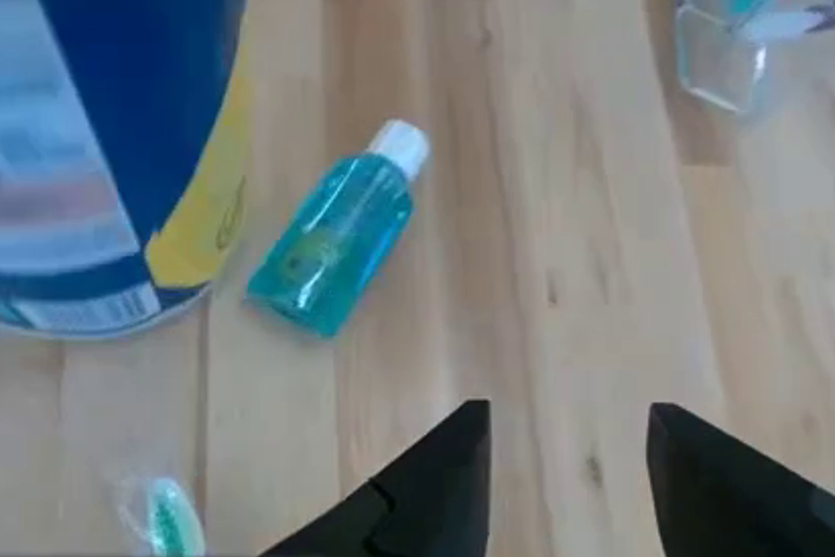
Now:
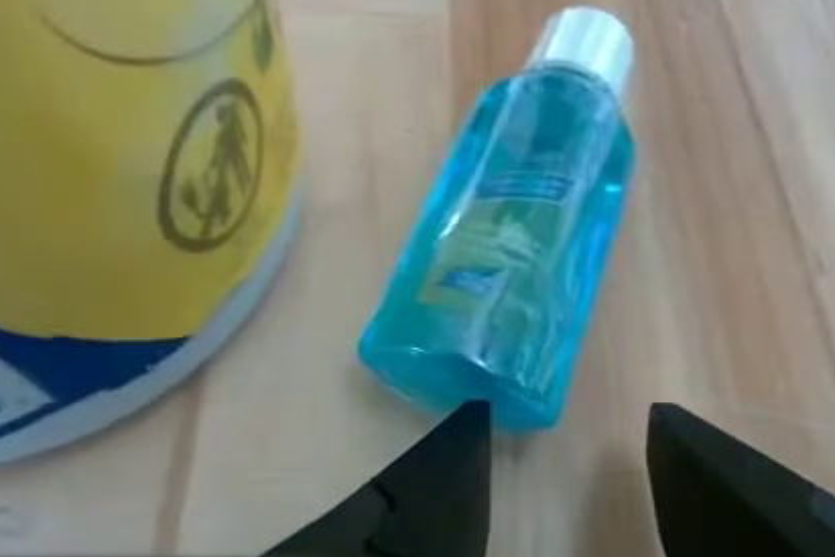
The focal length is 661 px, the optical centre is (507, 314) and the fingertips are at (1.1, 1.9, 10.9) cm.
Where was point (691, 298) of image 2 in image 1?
[446, 252]
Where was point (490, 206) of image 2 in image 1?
[324, 231]
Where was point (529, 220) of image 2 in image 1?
[339, 243]
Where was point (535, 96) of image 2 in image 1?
[362, 176]
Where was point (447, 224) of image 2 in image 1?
[303, 230]
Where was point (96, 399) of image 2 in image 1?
[173, 308]
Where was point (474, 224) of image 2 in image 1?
[313, 237]
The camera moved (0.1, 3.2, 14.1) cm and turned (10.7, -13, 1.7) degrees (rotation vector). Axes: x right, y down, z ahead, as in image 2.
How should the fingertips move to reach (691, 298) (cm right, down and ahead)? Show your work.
Same point in image 1: (446, 252)
Lens distortion: small
With the camera's turn undone = (446, 252) rotated by (-10.7, 13, -1.7) degrees = (597, 376)
Shift in x = 597 − 691 = -94 px
Pixels from centre = 597 − 507 = 90 px
Depth = (focal length × move right − pixels from centre × move ahead) ÷ shift = (661 × 0.1 − 90 × 14.1) ÷ (-94) = (66.1 − 1269) ÷ (-94) = -1202.9 ÷ (-94) = 12.8 cm
Right of the camera = (x − centre x) × depth ÷ focal length = (691 − 507) × 12.8 ÷ 661 = 3.6 cm
Down from the camera = (y − centre y) × depth ÷ focal length = (298 − 314) × 12.8 ÷ 661 = -0.3 cm
From the fingertips = (right, down, depth) − fingertips = (3.6, -0.3, 12.8) − (1.1, 1.9, 10.9) = (2.5, -2.2, 1.9) cm
Between the fingers? no
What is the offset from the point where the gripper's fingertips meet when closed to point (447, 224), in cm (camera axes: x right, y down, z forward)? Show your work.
Same point in image 1: (303, 230)
Lens distortion: small
With the camera's turn undone = (303, 230) rotated by (-10.7, 13, -1.7) degrees = (460, 359)
Shift in y = 359 − 224 = 135 px
Pixels from centre = 359 − 314 = 45 px
Depth = (focal length × move down − pixels from centre × move ahead) ÷ shift = (661 × 3.2 − 45 × 14.1) ÷ 135 = (2115.2 − 634.5) ÷ 135 = 1480.7 ÷ 135 = 11.0 cm
Right of the camera = (x − centre x) × depth ÷ focal length = (447 − 507) × 11.0 ÷ 661 = -1.0 cm
Down from the camera = (y − centre y) × depth ÷ focal length = (224 − 314) × 11.0 ÷ 661 = -1.5 cm
From the fingertips = (right, down, depth) − fingertips = (-1.0, -1.5, 11.0) − (1.1, 1.9, 10.9) = (-2.1, -3.4, 0.1) cm
Between the fingers? no
